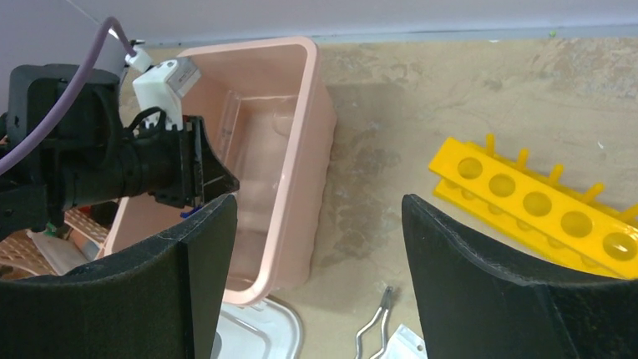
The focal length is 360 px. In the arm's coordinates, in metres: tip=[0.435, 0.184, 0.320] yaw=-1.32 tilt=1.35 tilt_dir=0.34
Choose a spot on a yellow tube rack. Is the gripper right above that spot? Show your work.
Yellow tube rack: at (589, 237)
Going straight down, the gripper lands at: (419, 285)
Offset right in the picture ≈ 0.150 m
Offset up in the picture ≈ 0.020 m
Picture right, in the arm's axes = (cos(yaw), sin(yaw)) = (cos(-1.32), sin(-1.32)) = (0.248, -0.969)
Picture up, in the arm's axes = (-sin(yaw), cos(yaw)) = (0.969, 0.248)
Move = offset right · picture right + offset up · picture up = 0.150 · (0.248, -0.969) + 0.020 · (0.969, 0.248) = (0.057, -0.140) m
Goal = tip + move = (0.435, 0.184) + (0.057, -0.140) = (0.492, 0.044) m
Distance to move = √(0.057² + (-0.140)²) = 0.151 m
Lined up (within 0.02 m)? 0.151 ≥ 0.02, so no
